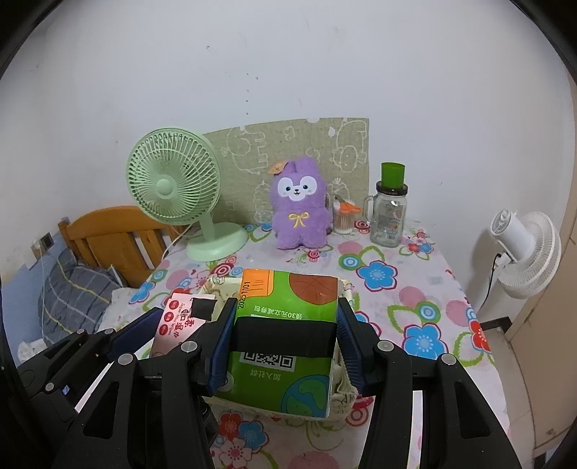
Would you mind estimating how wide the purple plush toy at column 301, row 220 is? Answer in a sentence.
It measures about 123 mm.
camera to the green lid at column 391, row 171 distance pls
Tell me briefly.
397 mm, roughly.
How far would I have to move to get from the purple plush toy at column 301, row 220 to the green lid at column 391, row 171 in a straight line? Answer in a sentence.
It's about 222 mm.
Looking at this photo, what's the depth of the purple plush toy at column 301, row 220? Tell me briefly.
486 mm, roughly.
